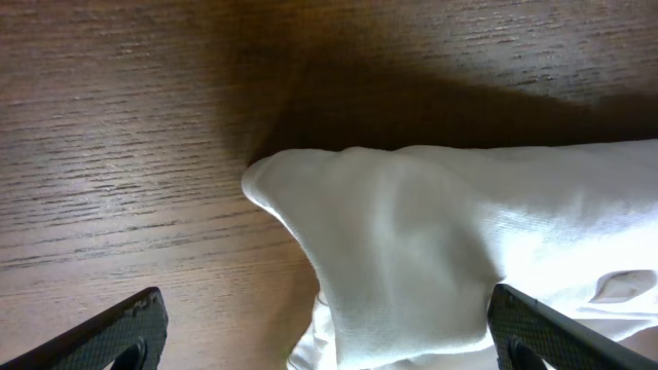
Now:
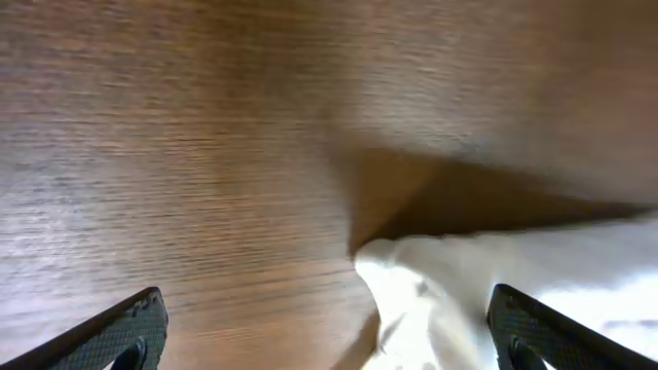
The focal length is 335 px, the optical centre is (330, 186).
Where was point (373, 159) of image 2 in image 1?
[228, 59]
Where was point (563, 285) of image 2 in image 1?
[519, 226]
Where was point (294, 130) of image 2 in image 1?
[95, 20]
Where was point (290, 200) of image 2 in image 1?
[139, 123]
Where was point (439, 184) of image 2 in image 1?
[341, 92]
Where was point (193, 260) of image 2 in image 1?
[59, 199]
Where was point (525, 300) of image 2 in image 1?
on the gripper
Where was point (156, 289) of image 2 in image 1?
on the gripper
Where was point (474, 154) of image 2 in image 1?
[383, 43]
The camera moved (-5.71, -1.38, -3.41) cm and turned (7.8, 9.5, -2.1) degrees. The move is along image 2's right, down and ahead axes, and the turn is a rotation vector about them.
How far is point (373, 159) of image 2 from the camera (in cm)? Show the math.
Match in image 1: (228, 59)
Lens distortion: small
With the camera's turn undone = (228, 59) rotated by (-7.8, -9.5, 2.1) degrees = (174, 98)
Parallax in x = 174 − 373 = -199 px
Pixels from centre = 174 − 330 = -156 px
Depth = (focal length × move right − pixels from centre × move ahead) ÷ parallax = (335 × (-5.71) − (-156) × (-3.41)) ÷ (-199) = (-1912.85 − 531.96) ÷ (-199) = -2444.81 ÷ (-199) = 12.3 cm
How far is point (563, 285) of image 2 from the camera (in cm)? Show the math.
Match in image 1: (519, 226)
Lens distortion: small
With the camera's turn undone = (519, 226) rotated by (-7.8, -9.5, 2.1) degrees = (453, 274)
Parallax in x = 453 − 563 = -110 px
Pixels from centre = 453 − 330 = 123 px
Depth = (focal length × move right − pixels from centre × move ahead) ÷ parallax = (335 × (-5.71) − 123 × (-3.41)) ÷ (-110) = (-1912.85 − (-419.43)) ÷ (-110) = -1493.42 ÷ (-110) = 13.6 cm
